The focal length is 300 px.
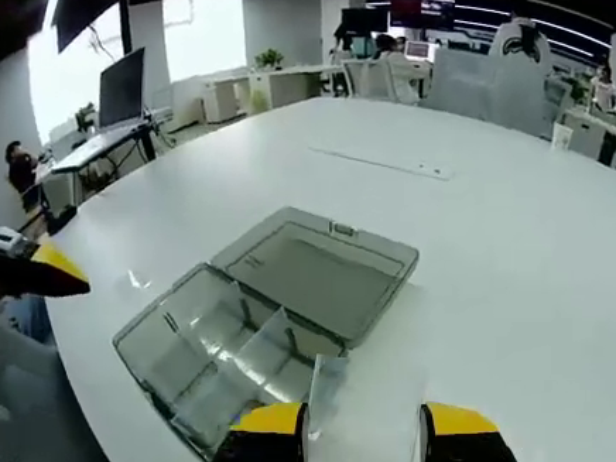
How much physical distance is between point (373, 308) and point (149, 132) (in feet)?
3.177

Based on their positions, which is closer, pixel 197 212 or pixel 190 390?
pixel 190 390

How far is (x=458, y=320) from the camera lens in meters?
0.234

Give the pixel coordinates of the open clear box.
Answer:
(260, 310)

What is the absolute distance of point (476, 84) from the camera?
898mm

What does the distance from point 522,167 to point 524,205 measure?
20.6 cm

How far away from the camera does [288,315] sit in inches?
8.29

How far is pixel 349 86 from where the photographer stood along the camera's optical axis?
2242 mm

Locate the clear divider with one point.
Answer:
(325, 394)

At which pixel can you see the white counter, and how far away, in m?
(514,253), 0.297 m

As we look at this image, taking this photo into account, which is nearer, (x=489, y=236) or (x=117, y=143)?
(x=489, y=236)

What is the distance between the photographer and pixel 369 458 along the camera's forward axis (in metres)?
0.150

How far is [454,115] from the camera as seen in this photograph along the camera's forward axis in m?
0.937

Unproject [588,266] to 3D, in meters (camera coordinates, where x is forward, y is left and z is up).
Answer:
(0.260, -0.362, -0.031)

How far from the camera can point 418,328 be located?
23.4 cm

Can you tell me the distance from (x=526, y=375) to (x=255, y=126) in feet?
3.020

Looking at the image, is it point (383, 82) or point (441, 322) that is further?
point (383, 82)

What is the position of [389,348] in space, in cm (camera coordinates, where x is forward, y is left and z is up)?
(22.3, -6.5, -9.5)

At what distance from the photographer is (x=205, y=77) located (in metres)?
4.385

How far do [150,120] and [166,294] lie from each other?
0.811 metres
